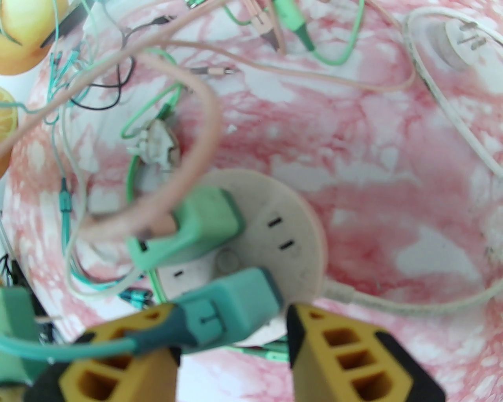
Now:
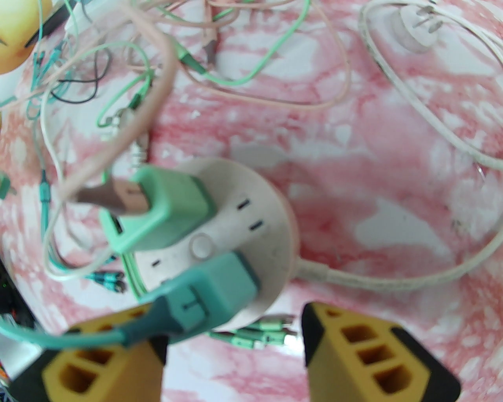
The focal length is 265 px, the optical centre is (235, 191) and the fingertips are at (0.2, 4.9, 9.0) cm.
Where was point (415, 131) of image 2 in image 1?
[458, 156]
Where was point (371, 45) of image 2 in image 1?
[418, 60]
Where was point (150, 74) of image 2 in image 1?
[181, 85]
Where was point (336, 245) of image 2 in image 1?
[378, 274]
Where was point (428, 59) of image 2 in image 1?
[470, 77]
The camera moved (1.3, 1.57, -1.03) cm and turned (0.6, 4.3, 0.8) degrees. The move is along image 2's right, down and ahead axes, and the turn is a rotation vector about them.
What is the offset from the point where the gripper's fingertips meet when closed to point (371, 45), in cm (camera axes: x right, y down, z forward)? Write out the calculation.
In image 1: (418, 60)
Lens distortion: small
Without the rotation = (418, 60) rotated by (-0.6, -4.3, -0.8) degrees = (388, 67)
Shift in y = 67 - 45 = 22 px
Pixels from centre = 67 - 191 = -124 px
Depth = (focal length * move down - pixels from centre * move ahead) / shift = (265 * 1.57 - (-124) * (-1.03)) / 22 = (416.05 - 127.72) / 22 = 288.33 / 22 = 13.1 cm
Right of the camera ~ 8.8 cm
Down from the camera ~ -9.4 cm
From the fingertips = (right, down, depth) - fingertips = (8.8, -9.4, 13.1) - (0.2, 4.9, 9.0) = (8.6, -14.3, 4.1) cm
Between the fingers? no
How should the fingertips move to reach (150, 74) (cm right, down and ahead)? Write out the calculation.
In image 1: (181, 85)
Lens distortion: too large to triangulate
Depth ~ 19.1 cm
Right of the camera ~ -6.9 cm
Down from the camera ~ -9.5 cm
From the fingertips = (right, down, depth) - fingertips = (-6.9, -9.5, 19.1) - (0.2, 4.9, 9.0) = (-7.1, -14.4, 10.1) cm
Between the fingers? no
